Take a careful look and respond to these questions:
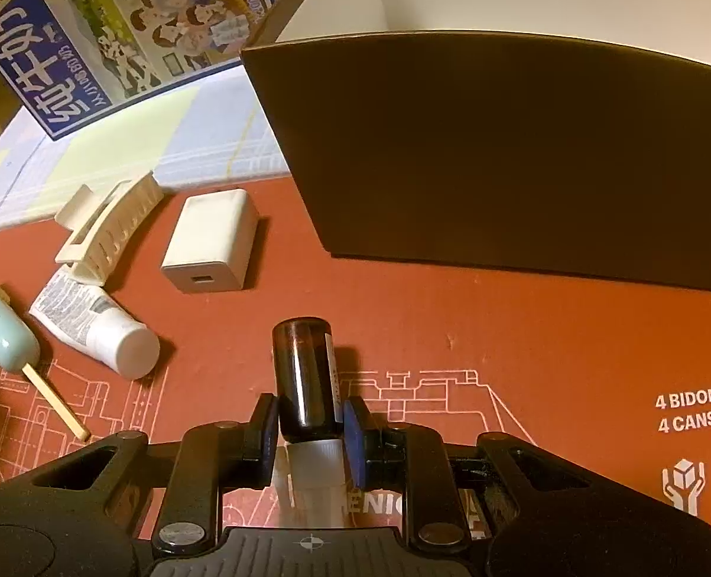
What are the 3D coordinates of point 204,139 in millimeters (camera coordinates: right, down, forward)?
(-112, -114, 308)

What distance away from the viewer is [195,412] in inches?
7.60

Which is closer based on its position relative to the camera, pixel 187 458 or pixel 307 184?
pixel 187 458

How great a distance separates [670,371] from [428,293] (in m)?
0.122

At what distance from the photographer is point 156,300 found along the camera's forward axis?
0.235 m

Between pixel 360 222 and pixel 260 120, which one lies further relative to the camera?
pixel 260 120

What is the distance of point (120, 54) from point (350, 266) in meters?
0.309

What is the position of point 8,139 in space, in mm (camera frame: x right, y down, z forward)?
(-454, -206, 432)

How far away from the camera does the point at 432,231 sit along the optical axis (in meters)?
0.191

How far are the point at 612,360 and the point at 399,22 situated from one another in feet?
1.019

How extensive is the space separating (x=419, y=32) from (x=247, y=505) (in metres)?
0.182

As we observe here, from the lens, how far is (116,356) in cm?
18.5

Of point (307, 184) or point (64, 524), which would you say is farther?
point (307, 184)

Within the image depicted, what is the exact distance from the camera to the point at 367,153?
15.9 centimetres

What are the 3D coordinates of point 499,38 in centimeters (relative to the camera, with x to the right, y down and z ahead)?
(4.2, -6.9, 10.5)

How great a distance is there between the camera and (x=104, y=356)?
7.53 inches

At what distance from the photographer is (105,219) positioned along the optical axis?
240 mm

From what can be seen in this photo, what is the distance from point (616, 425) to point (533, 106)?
0.127 meters

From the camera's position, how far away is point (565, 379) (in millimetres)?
170

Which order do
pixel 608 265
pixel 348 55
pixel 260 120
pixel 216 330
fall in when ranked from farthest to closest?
pixel 260 120
pixel 216 330
pixel 608 265
pixel 348 55

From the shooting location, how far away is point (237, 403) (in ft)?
0.631

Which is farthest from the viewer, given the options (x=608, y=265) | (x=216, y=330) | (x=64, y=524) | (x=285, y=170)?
(x=285, y=170)

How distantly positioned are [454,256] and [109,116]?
37.3 centimetres
